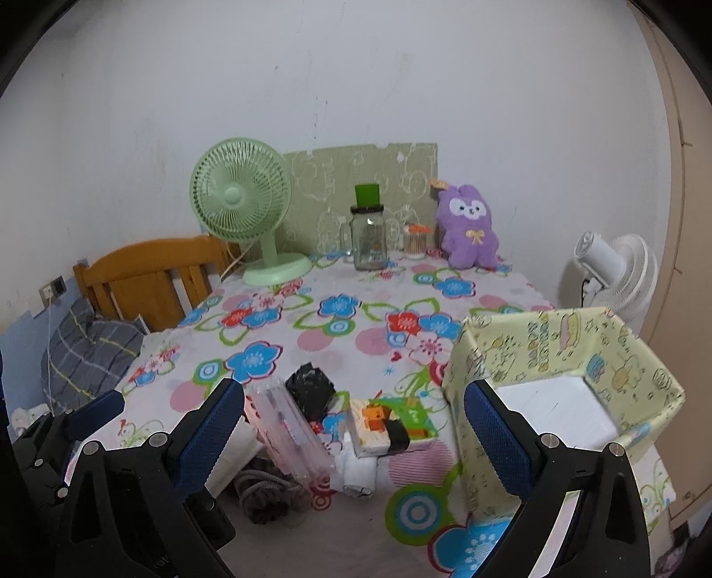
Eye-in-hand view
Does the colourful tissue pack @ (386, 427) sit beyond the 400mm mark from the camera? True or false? false
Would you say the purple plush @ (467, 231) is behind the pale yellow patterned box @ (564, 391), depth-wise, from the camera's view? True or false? true
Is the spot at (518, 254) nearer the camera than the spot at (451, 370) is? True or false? false
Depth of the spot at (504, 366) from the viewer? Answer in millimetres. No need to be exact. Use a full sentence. From the viewpoint of this photo, the spot at (504, 366) is 240mm away.
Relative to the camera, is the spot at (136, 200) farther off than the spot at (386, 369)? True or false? true
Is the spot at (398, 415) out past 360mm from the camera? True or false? false
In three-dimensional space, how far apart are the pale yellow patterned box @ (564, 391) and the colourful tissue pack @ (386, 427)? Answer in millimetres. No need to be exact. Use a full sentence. The estimated distance from the colourful tissue pack @ (386, 427) to the pale yellow patterned box @ (564, 391) is 208mm.
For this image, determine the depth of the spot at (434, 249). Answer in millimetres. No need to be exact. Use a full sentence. The spot at (434, 249) lies at roughly 706mm from the camera.
